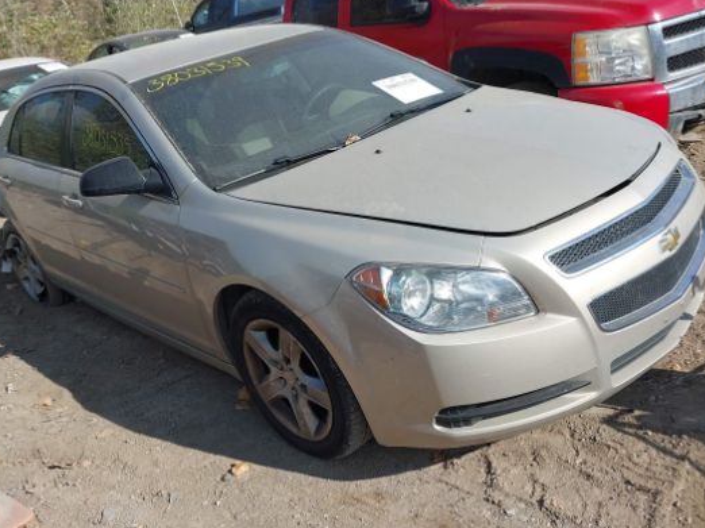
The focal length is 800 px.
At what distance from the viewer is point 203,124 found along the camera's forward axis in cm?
369

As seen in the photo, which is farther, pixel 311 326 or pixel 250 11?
pixel 250 11

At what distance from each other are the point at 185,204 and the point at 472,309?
4.64 feet

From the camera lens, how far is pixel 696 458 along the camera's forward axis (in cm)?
293

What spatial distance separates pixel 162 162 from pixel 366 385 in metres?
1.45

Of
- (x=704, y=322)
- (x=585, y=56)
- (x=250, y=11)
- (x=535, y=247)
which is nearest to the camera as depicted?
(x=535, y=247)

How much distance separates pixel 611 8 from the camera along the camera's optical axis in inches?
196

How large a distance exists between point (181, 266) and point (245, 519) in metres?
1.11

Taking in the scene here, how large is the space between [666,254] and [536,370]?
689 millimetres

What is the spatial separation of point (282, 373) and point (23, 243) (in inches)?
123

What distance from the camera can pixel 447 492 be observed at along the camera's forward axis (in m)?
3.05

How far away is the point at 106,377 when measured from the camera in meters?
4.51

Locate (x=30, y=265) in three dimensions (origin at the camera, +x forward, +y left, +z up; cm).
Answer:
(568, 229, -1)

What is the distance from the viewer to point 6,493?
3.61 meters

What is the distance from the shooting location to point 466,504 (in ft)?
9.75

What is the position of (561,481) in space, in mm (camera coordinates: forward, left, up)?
(2974, -773, -805)

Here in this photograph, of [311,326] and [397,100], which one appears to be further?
[397,100]

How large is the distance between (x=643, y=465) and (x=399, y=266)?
119 centimetres

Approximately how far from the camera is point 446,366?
268 cm

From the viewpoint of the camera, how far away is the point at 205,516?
3196mm

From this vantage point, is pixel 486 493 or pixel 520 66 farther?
pixel 520 66

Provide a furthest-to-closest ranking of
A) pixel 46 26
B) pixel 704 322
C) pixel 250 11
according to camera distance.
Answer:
pixel 46 26, pixel 250 11, pixel 704 322

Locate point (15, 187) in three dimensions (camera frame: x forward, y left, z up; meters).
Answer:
(5.09, 2.15, 0.49)
